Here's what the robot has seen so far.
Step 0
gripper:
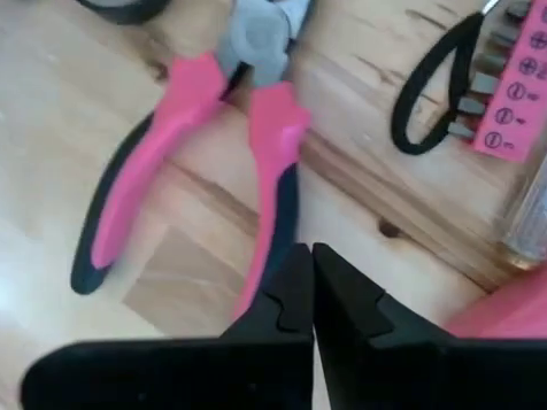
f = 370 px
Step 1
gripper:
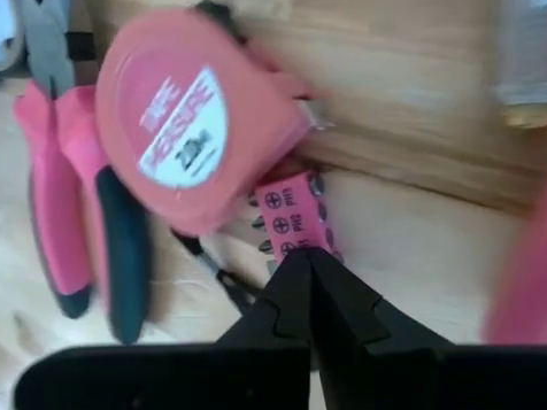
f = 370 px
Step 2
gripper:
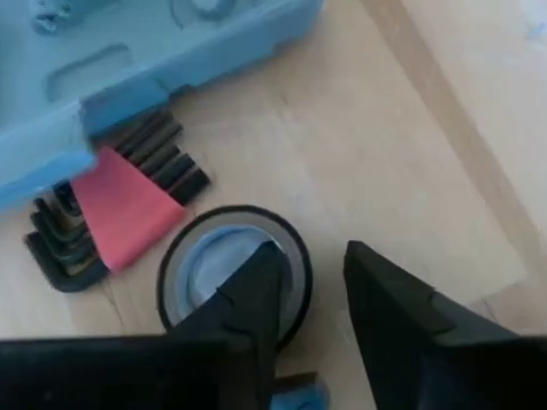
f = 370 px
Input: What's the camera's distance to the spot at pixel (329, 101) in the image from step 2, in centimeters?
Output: 12.6
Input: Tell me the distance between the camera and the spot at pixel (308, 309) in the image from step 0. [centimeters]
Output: 6.9
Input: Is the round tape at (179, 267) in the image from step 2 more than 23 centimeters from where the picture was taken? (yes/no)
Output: No
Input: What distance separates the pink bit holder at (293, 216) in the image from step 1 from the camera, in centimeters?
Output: 10.4
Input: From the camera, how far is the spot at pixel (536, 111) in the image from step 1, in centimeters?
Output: 7.5
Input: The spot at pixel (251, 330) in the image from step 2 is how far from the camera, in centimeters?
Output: 6.2
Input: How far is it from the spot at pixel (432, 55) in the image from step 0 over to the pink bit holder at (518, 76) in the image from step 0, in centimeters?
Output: 2.7
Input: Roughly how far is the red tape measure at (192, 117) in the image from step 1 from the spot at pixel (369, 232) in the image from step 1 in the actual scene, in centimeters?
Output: 5.7
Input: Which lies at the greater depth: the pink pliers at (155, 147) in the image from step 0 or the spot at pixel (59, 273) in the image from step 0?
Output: spot at pixel (59, 273) in the image from step 0
